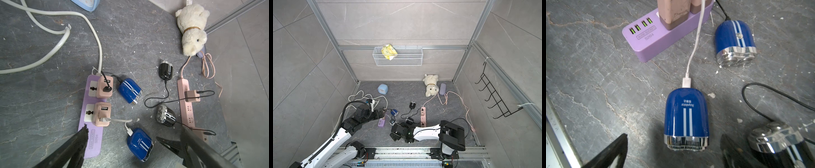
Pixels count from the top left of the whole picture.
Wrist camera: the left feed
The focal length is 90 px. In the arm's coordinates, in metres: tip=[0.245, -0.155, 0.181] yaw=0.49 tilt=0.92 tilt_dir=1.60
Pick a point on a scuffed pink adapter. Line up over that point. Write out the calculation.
Scuffed pink adapter: at (101, 113)
Going straight down, the gripper lands at: (108, 124)
Gap right in the picture: about -0.014 m
Gap up in the picture: about 0.019 m
Picture right, in the arm's axes = (cos(yaw), sin(yaw)) = (cos(0.49), sin(0.49)) = (0.882, 0.471)
Picture up, in the arm's axes = (-sin(yaw), cos(yaw)) = (-0.471, 0.882)
Move = gap right * picture right + gap up * picture up = -0.014 * (0.882, 0.471) + 0.019 * (-0.471, 0.882) = (-0.021, 0.010) m
New position = tip + move = (0.245, -0.155) + (-0.021, 0.010) = (0.224, -0.145) m
Length of the move = sqrt((-0.021)^2 + 0.010^2) = 0.023 m
Lined up before moving (within 0.02 m)? 0.023 >= 0.02, so no
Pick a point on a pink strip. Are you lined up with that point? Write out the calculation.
Pink strip: at (188, 110)
Going straight down, the gripper lands at: (108, 124)
Gap right in the picture: about 0.325 m
Gap up in the picture: about 0.029 m
Picture right, in the arm's axes = (cos(yaw), sin(yaw)) = (cos(0.49), sin(0.49)) = (0.882, 0.471)
Picture up, in the arm's axes = (-sin(yaw), cos(yaw)) = (-0.471, 0.882)
Move = gap right * picture right + gap up * picture up = 0.325 * (0.882, 0.471) + 0.029 * (-0.471, 0.882) = (0.273, 0.179) m
New position = tip + move = (0.245, -0.155) + (0.273, 0.179) = (0.518, 0.024) m
Length of the move = sqrt(0.273^2 + 0.179^2) = 0.326 m
Lined up (within 0.02 m)? 0.326 >= 0.02, so no
